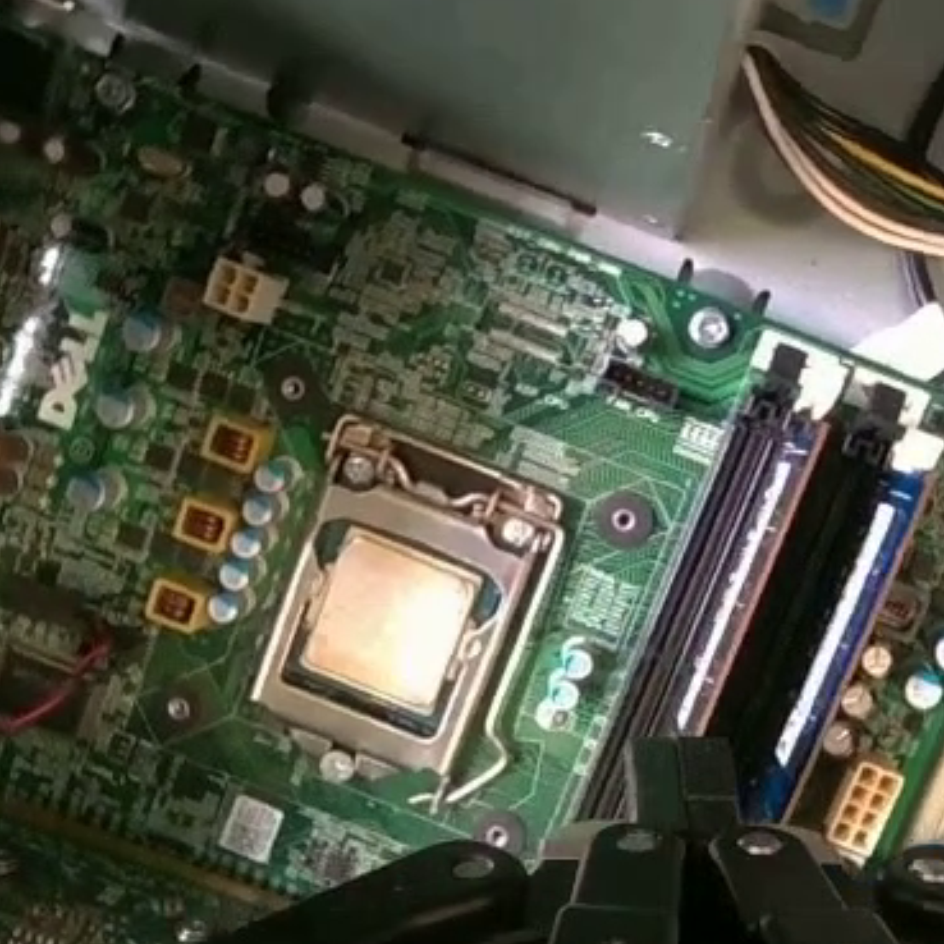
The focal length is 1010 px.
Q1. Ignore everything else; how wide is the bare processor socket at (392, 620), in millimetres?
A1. ~51mm

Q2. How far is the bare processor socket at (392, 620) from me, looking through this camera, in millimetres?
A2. ~212mm

